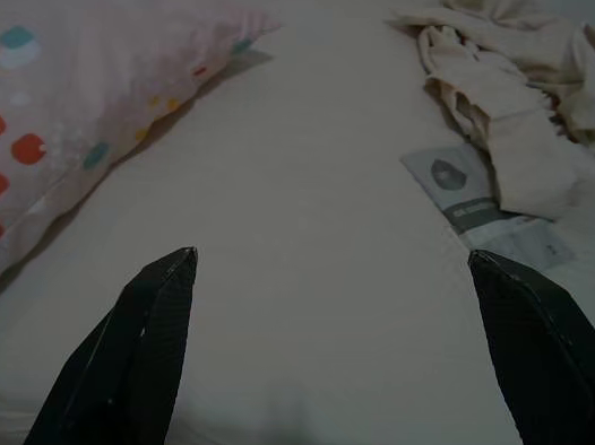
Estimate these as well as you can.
Query: Distance of pixel (226,112) from the lens? (in mm)
Result: 621 millimetres
Query: Let me know the depth of pixel (270,366). (in mm)
Result: 431 millimetres
Query: Pixel (11,359) is how far from the camera? (in mm)
Result: 387 millimetres
Query: How far from the camera would you say pixel (347,282) is? (in mm)
Result: 501 millimetres
Query: Compared with pixel (491,191), is pixel (46,57) closer to the camera?
Result: yes
Query: In this photo, does pixel (28,166) lie less than 600 millimetres from the point the shot was taken from?
Result: yes
Query: need distance pixel (491,191) to pixel (270,366)
(in mm)
Result: 400 millimetres
